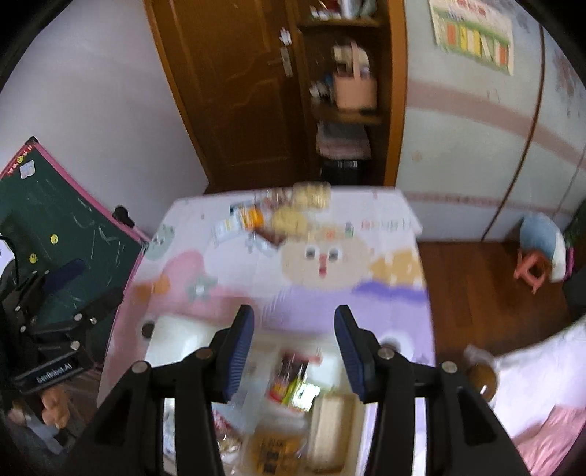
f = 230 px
Compute the depth of the white tray at (x=176, y=341) in camera coordinates. In inches, please. Roughly is fine. Use a full sentence. Answer: The distance from the camera to the white tray at (x=176, y=341) comes out to 13 in.
Okay, the spot at (x=364, y=394) versus the spot at (x=333, y=173): which one's closer to the camera? Use a full sentence. Answer: Of the spot at (x=364, y=394) and the spot at (x=333, y=173), the camera is closer to the spot at (x=364, y=394).
Which is nearer to the camera, would you say: the spot at (x=291, y=213) or the spot at (x=436, y=283)? Use a full sentence. Answer: Of the spot at (x=436, y=283) and the spot at (x=291, y=213), the one nearer the lens is the spot at (x=291, y=213).
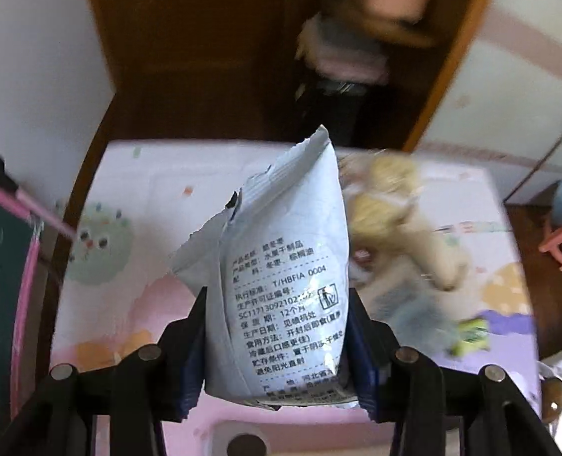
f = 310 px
Compute the depth of the play mat at (x=117, y=280) in camera coordinates. In inches, please. Roughly is fine. Use a full sentence. Answer: The distance from the camera to the play mat at (x=117, y=280) comes out to 13 in.
Okay, the spot at (x=349, y=177) versus the pale blue packet at (x=282, y=280): which one's closer to the camera? Use a full sentence. Answer: Of the spot at (x=349, y=177) and the pale blue packet at (x=282, y=280), the camera is closer to the pale blue packet at (x=282, y=280).
Which is nearer to the camera, would you say: the spot at (x=93, y=76) or the spot at (x=394, y=449)? Use a full sentence. Answer: Of the spot at (x=394, y=449) and the spot at (x=93, y=76), the one nearer the lens is the spot at (x=394, y=449).
